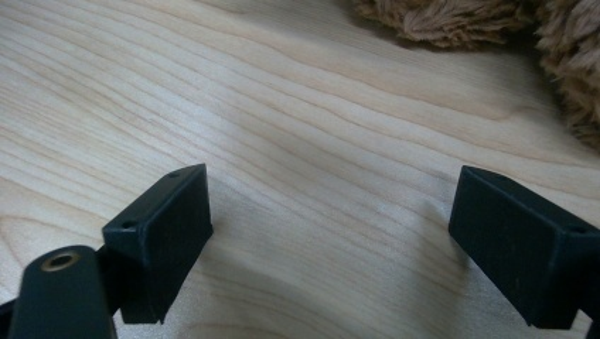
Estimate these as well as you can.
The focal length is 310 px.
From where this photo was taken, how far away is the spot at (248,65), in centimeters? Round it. 14 centimeters.
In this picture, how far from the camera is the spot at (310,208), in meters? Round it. 0.11 meters.
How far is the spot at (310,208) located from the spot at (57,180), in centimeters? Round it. 9 centimeters.
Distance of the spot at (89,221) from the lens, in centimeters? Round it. 10 centimeters.
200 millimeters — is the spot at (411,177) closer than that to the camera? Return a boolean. True
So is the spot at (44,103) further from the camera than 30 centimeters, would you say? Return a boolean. False
